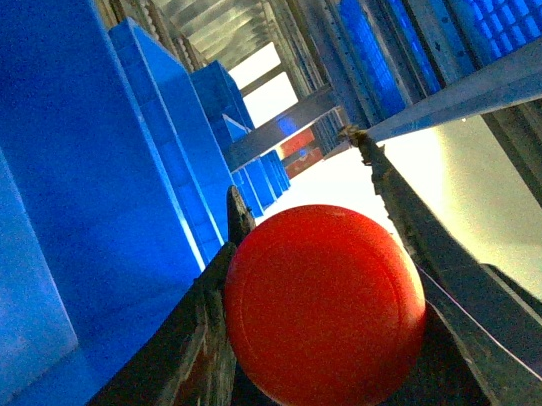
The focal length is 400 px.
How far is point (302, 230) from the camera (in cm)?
7.2
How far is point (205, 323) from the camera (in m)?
0.069
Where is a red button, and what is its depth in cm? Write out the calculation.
Pixel: (322, 301)
Edge pixels: (224, 305), (425, 305)
Size in pixels = 425 − 224 = 201 px
True size ≈ 3.7 cm
Distance from the camera = focal length × true size / size in pixels = 400 × 3.7 / 201 = 7.4 cm
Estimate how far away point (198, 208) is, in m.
0.618
